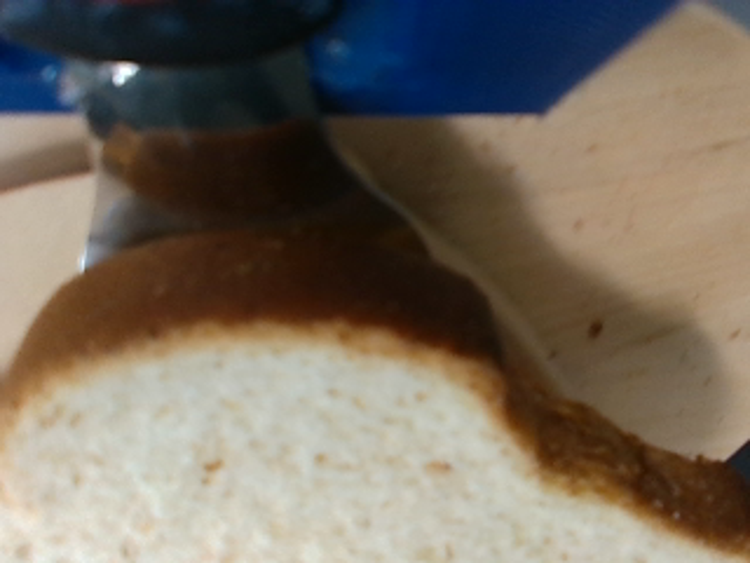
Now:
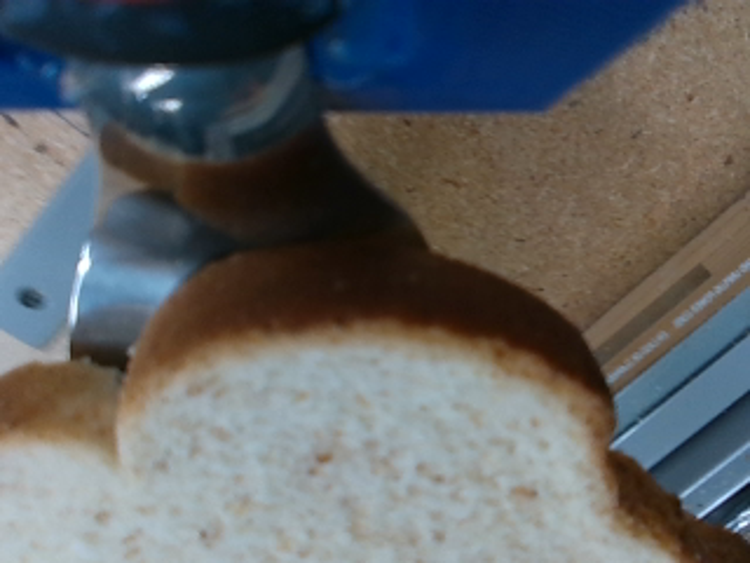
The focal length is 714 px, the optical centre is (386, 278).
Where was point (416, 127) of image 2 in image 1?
out of view
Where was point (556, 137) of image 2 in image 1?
out of view
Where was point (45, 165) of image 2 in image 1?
out of view
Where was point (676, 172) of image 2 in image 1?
out of view
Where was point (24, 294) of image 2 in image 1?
out of view
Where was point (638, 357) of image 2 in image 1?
out of view
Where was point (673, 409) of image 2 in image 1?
out of view
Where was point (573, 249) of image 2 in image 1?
out of view
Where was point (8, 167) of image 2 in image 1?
out of view
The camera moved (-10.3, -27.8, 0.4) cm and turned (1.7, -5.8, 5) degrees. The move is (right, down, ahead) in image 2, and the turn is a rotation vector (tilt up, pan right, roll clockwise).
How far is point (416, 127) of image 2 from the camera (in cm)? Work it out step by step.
Match in image 1: out of view, so can't triangulate
Depth by eye ≈ 23.9 cm
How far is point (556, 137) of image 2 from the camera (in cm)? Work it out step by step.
Match in image 1: out of view, so can't triangulate
Depth by eye ≈ 24.2 cm
